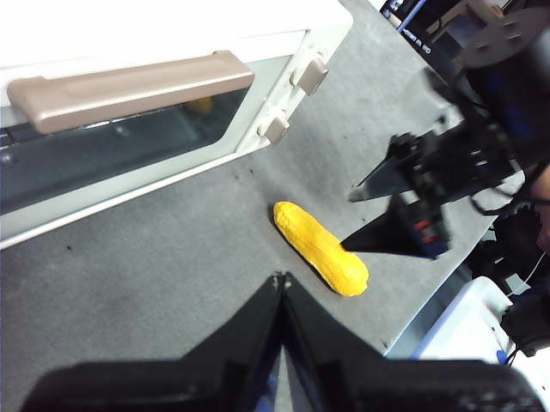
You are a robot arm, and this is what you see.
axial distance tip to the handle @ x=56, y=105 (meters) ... 0.070
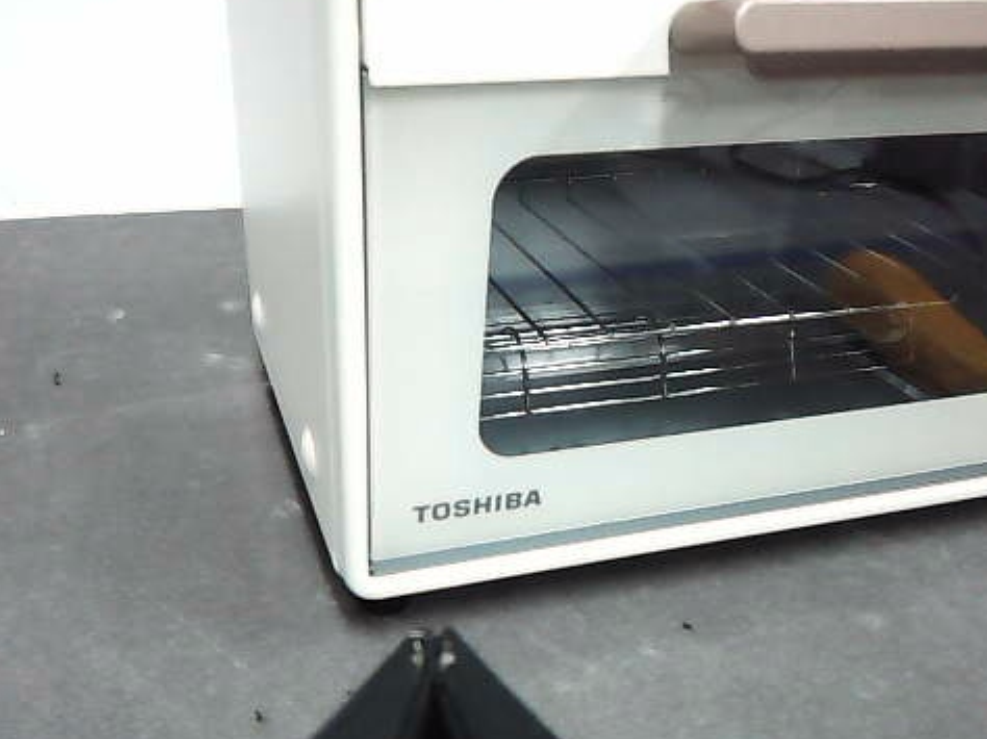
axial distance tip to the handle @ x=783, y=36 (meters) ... 0.128
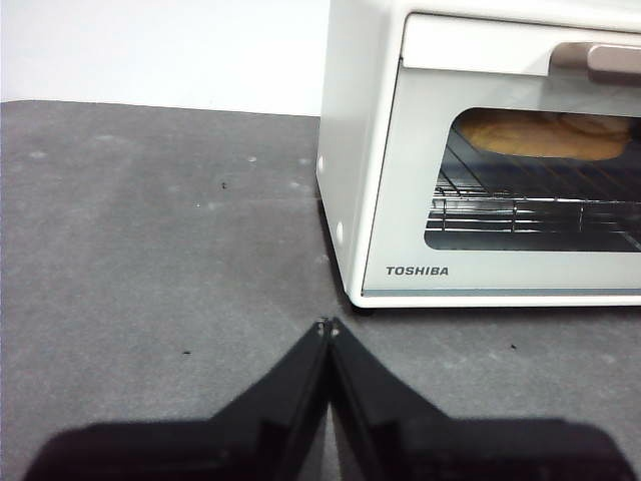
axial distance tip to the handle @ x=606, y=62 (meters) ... 0.117
